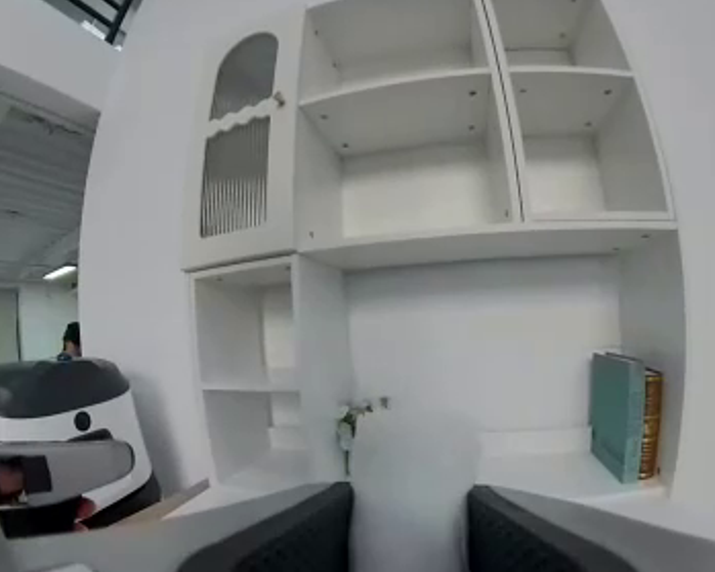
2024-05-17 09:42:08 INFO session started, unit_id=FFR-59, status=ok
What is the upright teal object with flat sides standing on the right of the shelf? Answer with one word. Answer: Book
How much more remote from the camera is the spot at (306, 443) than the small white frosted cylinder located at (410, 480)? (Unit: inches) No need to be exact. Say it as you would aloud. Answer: eighteen inches
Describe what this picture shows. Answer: A gripper holds a whitish, frosted-looking object in front of a white shelving unit that has a cabinet door, a couple of books and a small plant or flower, with a white and dark grey machine off to the left.
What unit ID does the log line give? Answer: The unit ID in the log line is FFR-59.
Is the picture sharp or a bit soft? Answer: The picture is a bit soft, with fine details slightly blurred.
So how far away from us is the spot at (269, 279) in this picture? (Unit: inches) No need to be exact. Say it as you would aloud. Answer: thirty inches
